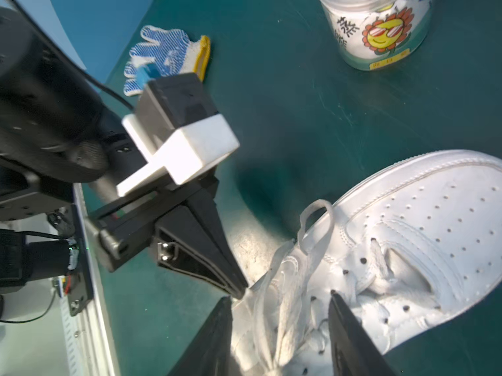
Given the fingertips' 31 cm straight-line range, does the sunflower label at <380, 34> lie out of range?

Nope.

To get to the sunflower label at <380, 34> in this view, which way must the blue-dotted white glove at <167, 55> slide, left or right?

Right.

Would getting the blue-dotted white glove at <167, 55> to the sunflower label at <380, 34> involve moving it closer to the camera or farther from the camera?

Closer.

